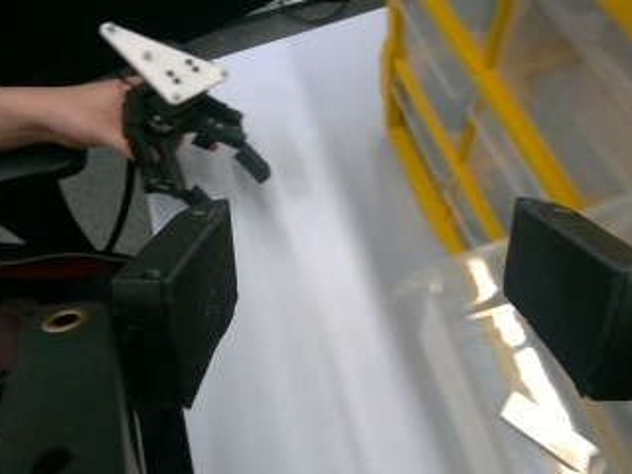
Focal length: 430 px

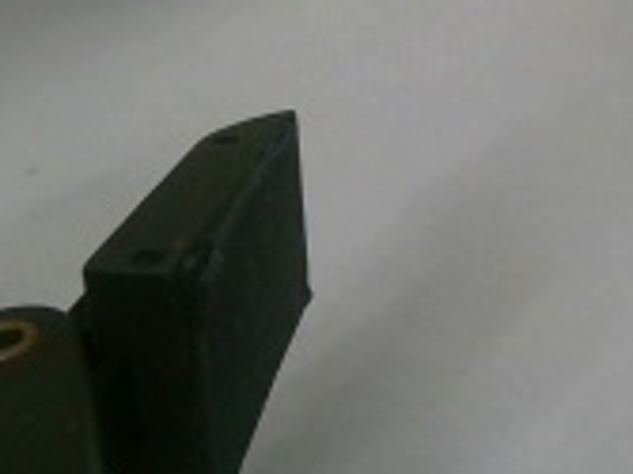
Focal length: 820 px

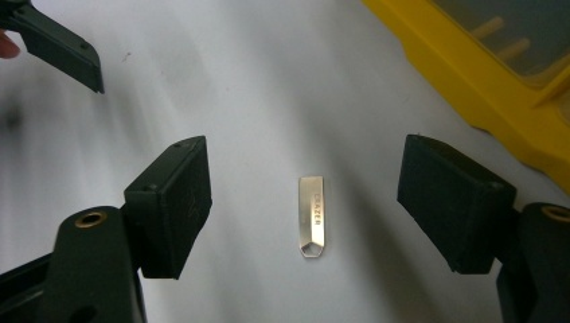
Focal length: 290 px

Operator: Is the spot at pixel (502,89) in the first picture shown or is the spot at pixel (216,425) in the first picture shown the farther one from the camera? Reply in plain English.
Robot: That would be the spot at pixel (216,425) in the first picture shown.
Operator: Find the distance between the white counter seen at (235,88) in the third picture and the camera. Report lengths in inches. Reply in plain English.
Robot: Its depth is about 7.0 inches.
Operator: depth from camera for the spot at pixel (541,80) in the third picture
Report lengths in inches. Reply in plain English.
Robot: 4.3 inches, roughly.
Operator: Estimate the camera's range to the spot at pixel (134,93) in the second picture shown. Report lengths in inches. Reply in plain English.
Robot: The spot at pixel (134,93) in the second picture shown sits about 6.4 inches away.
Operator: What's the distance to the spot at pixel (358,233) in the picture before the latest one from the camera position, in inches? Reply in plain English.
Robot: 6.1 inches.
